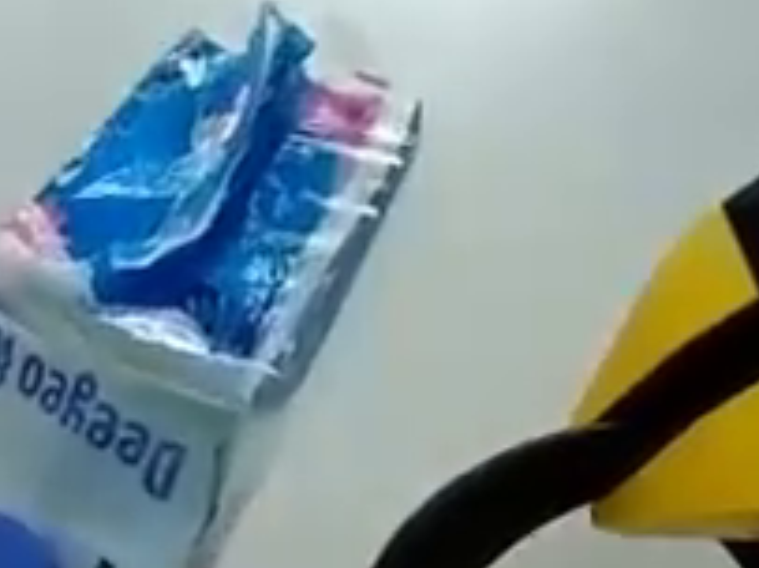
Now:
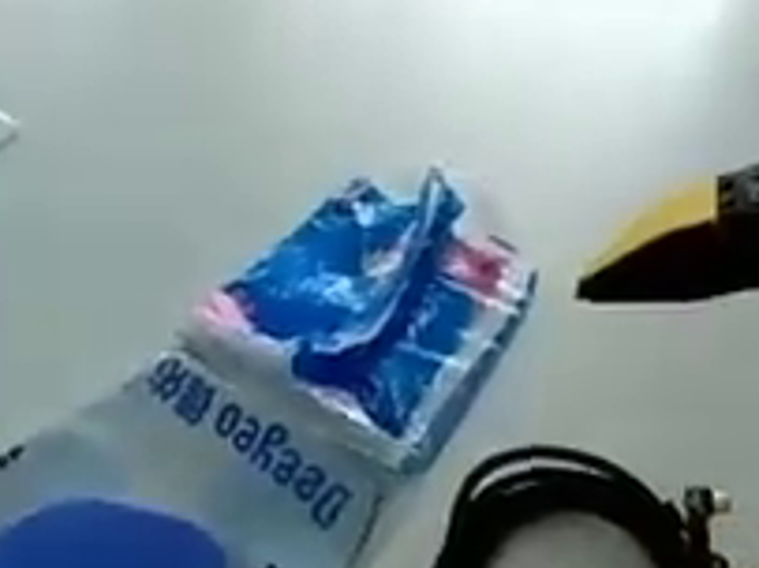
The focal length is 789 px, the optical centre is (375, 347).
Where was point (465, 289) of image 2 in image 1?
[329, 145]
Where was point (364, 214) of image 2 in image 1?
[195, 74]
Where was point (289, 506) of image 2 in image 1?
[116, 476]
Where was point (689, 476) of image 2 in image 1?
hidden
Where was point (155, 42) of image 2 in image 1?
out of view
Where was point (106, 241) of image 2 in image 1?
out of view
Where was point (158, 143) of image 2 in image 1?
out of view
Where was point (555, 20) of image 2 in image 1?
out of view
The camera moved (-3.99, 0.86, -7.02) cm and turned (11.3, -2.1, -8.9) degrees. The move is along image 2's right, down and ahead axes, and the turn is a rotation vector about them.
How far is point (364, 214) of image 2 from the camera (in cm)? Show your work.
Same point in image 1: (195, 74)
Lens distortion: too large to triangulate
Depth ≈ 36.9 cm
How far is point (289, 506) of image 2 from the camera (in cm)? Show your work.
Same point in image 1: (116, 476)
Lens distortion: too large to triangulate
Depth ≈ 26.2 cm
